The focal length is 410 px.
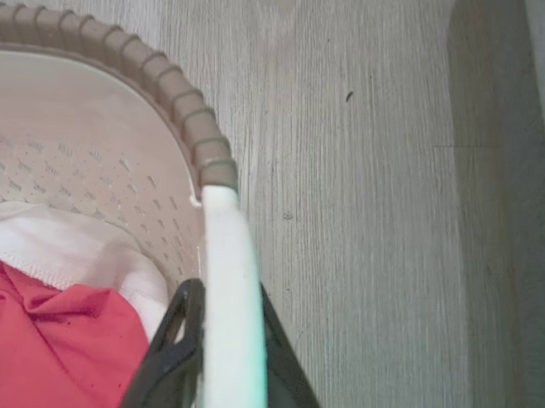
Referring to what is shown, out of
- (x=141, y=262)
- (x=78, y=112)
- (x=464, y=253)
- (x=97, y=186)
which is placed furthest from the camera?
(x=464, y=253)

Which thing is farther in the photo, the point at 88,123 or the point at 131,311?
the point at 131,311

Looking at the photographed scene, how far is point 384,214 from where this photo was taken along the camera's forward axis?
0.809 feet

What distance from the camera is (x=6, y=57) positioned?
0.369 ft

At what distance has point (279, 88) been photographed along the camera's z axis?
267 millimetres

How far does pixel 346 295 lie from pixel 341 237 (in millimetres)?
33

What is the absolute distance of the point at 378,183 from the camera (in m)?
0.251

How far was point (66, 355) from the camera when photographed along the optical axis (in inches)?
6.50

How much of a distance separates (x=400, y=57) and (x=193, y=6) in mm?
142

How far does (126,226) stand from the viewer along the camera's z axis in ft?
0.584

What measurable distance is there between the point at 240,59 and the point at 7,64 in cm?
17.6

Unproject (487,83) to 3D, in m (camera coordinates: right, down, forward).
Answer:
(0.128, -0.073, 0.266)

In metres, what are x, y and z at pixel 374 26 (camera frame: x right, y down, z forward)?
(0.064, -0.115, 0.276)

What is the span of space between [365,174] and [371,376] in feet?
0.375

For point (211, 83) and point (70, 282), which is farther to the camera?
point (211, 83)

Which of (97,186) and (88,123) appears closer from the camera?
(88,123)

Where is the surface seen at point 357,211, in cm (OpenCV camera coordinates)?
(4.9, 0.4, 24.7)

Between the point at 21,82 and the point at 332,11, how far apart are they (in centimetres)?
21.8

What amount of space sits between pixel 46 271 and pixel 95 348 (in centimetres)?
4.1

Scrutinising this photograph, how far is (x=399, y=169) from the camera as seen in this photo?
253mm

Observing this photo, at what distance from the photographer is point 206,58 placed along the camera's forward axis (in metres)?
0.272

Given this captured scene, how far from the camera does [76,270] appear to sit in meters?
0.174

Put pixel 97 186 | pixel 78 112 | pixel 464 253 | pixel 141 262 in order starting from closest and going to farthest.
pixel 78 112
pixel 97 186
pixel 141 262
pixel 464 253
